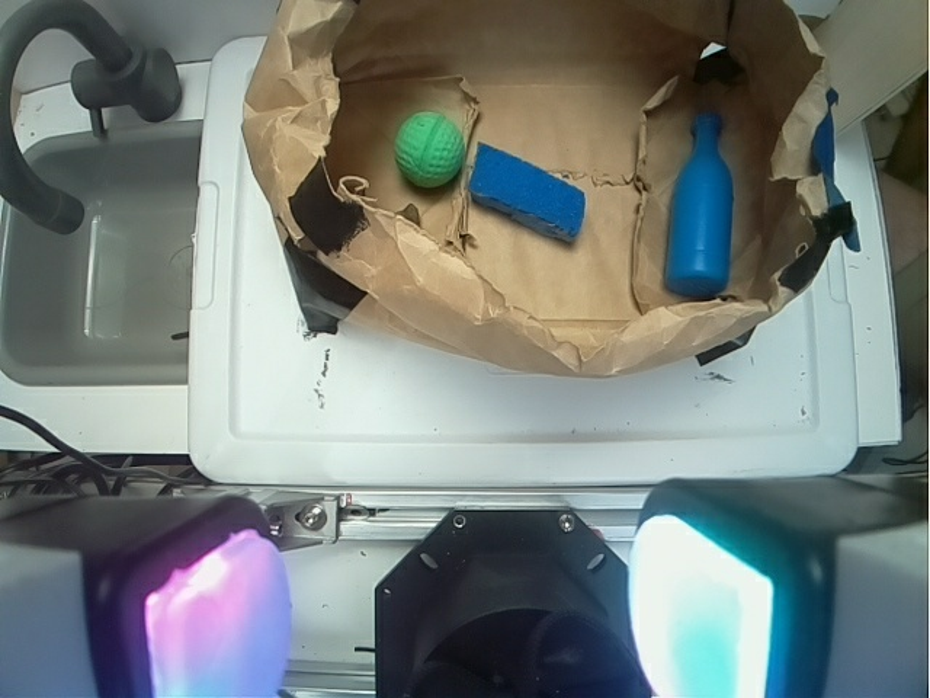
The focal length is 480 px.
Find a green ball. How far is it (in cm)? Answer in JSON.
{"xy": [430, 149], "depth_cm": 25.7}
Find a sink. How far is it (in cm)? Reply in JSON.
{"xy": [87, 277], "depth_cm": 32.6}
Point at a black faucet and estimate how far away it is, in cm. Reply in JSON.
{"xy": [87, 73], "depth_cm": 28.0}
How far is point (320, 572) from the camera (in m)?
0.28
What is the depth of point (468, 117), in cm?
29.2
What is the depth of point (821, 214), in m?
0.17
